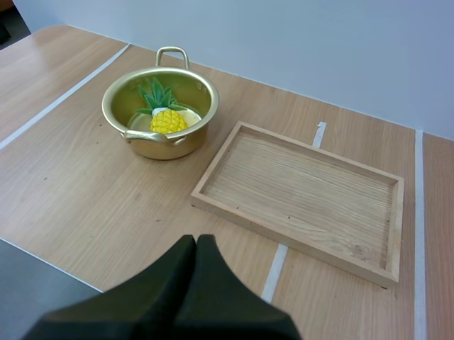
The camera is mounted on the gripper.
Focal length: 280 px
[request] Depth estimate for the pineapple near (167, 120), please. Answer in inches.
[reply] About 15.4 inches from the camera.
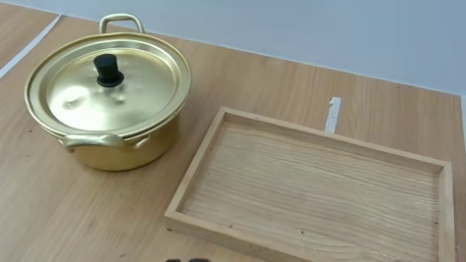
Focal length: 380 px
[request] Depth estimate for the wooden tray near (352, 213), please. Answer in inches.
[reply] About 14.9 inches from the camera.
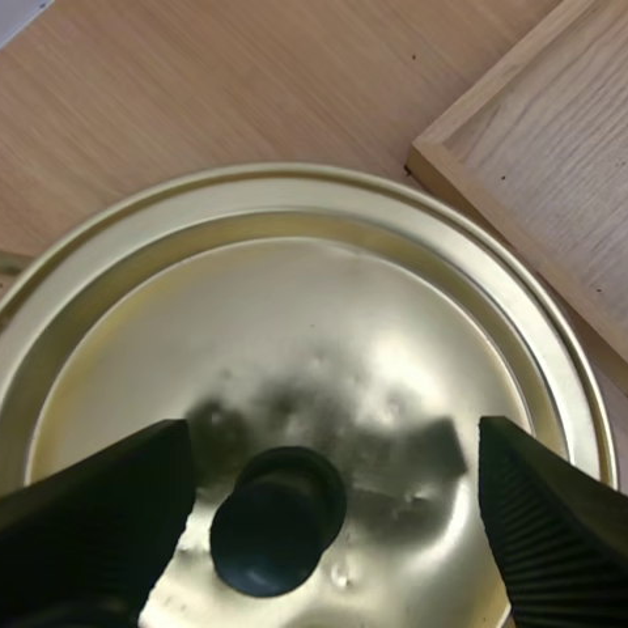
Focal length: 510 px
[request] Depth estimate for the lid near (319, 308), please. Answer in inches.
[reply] About 5.5 inches from the camera.
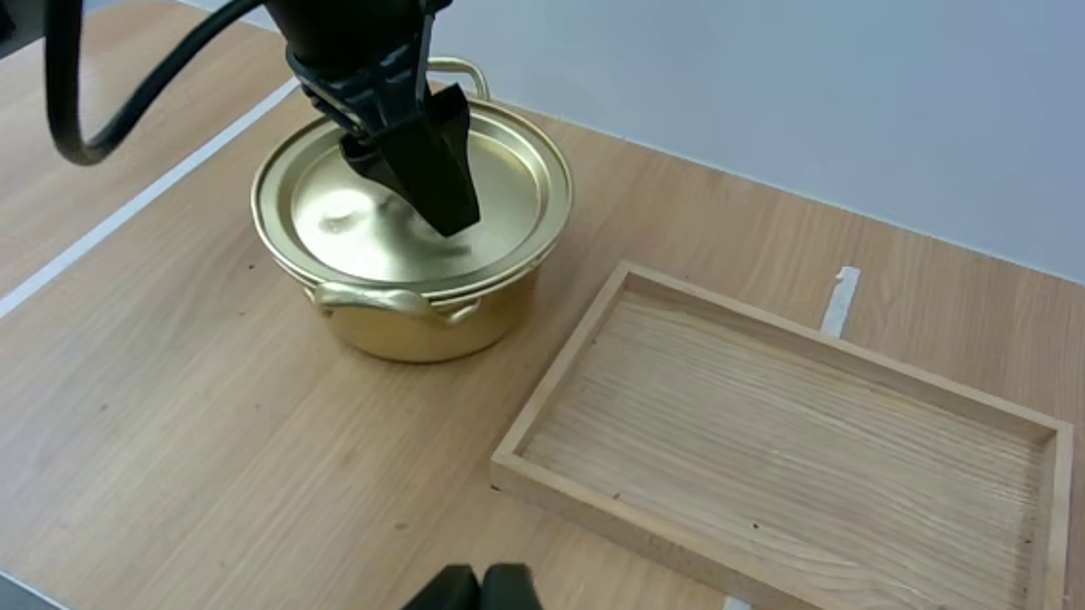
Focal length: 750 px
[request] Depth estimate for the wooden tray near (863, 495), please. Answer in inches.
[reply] About 14.7 inches from the camera.
